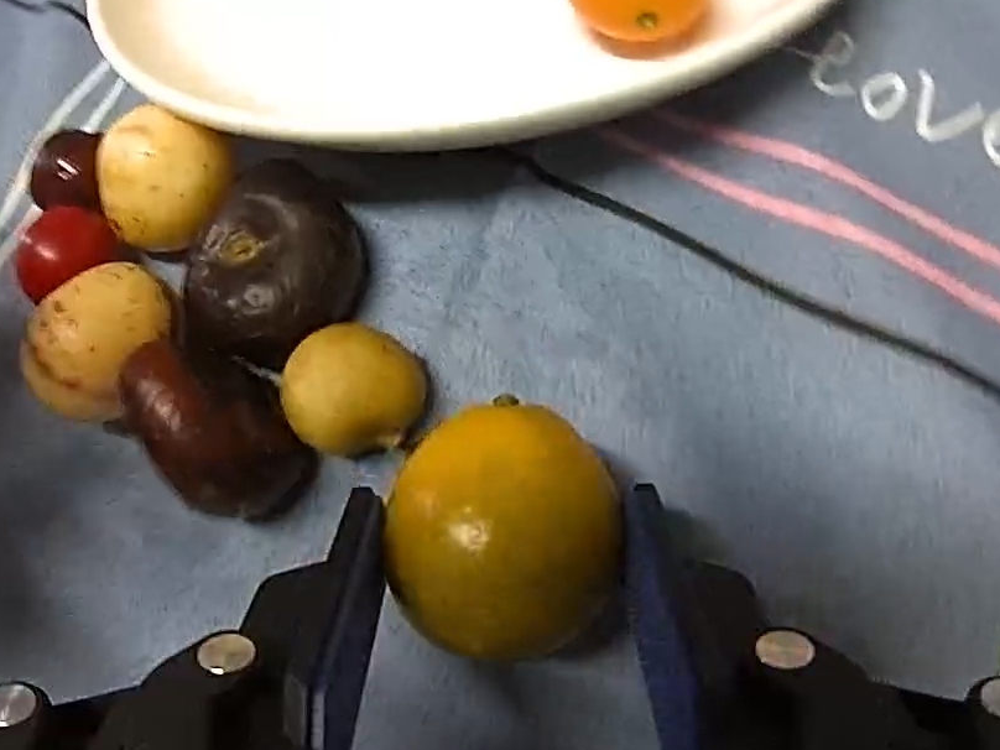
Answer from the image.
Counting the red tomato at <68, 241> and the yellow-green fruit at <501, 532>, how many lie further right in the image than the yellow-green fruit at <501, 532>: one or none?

none

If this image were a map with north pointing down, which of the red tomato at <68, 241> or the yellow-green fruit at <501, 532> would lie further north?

the yellow-green fruit

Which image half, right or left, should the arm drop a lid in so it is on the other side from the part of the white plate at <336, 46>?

right

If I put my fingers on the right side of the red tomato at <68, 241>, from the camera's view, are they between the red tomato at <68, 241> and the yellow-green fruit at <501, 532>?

yes

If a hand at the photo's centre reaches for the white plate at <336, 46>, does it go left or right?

left

